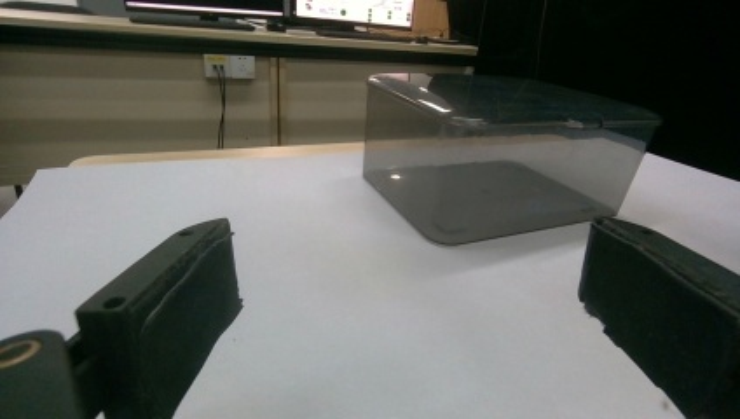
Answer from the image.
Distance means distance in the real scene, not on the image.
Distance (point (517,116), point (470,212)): 7.7 cm
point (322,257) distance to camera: 27.3 cm
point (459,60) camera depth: 143.4 cm
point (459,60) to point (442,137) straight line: 130.9 cm
